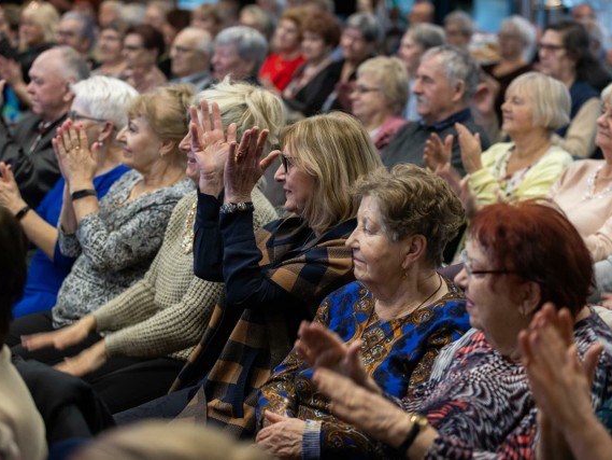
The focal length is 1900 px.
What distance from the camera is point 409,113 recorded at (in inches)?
479

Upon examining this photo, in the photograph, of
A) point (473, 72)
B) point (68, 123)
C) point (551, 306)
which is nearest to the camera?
point (551, 306)

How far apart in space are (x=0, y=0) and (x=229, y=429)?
57.5 feet

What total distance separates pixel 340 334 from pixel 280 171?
0.91m

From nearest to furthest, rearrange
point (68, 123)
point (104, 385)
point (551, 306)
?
1. point (551, 306)
2. point (104, 385)
3. point (68, 123)

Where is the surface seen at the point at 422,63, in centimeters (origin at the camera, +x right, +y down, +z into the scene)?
(58, -83, 945)

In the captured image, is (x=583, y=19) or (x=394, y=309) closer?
(x=394, y=309)

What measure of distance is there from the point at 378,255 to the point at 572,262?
98 cm

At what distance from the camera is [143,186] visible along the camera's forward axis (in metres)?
7.15

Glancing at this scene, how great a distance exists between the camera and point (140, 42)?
13222 millimetres

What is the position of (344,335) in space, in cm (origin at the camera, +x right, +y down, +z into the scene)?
(10, 27, 489)

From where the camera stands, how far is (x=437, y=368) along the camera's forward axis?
14.7 feet

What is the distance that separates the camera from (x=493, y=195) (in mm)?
7934

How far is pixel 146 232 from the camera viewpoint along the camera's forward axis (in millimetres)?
6621

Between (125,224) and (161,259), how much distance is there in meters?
0.39

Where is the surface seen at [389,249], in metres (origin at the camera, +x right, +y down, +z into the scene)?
(0.21, 0.05, 4.77)

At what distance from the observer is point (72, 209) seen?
7.16 metres

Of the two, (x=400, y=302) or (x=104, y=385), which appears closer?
(x=400, y=302)

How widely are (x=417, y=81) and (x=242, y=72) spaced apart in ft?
9.96

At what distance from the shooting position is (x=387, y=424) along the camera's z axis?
3718mm

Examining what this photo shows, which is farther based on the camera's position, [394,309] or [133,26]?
[133,26]

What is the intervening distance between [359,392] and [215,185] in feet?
6.57

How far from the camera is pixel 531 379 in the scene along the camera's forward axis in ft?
10.8
